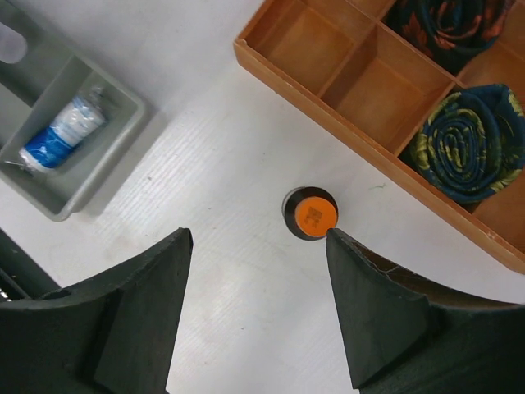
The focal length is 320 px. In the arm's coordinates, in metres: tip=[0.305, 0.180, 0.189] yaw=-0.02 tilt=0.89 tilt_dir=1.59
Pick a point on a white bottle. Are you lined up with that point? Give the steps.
White bottle: pixel (13, 44)
Going straight down, the gripper lands at: (266, 215)
Error right in the image: about -0.246 m
Error up in the image: about 0.166 m
Image right, in the arm's axes = (cos(yaw), sin(yaw)) = (cos(-0.02), sin(-0.02)) = (1.000, -0.020)
Image up, in the arm's axes = (-sin(yaw), cos(yaw)) = (0.020, 1.000)
Move = error right * image right + error up * image up = -0.246 * (1.000, -0.020) + 0.166 * (0.020, 1.000) = (-0.243, 0.171) m
Target = tip + move = (0.305, 0.180) + (-0.243, 0.171) = (0.062, 0.351) m
Distance to move = sqrt((-0.243)^2 + 0.171^2) = 0.297 m
Lined up (within 0.02 m)? 0.297 >= 0.02, so no
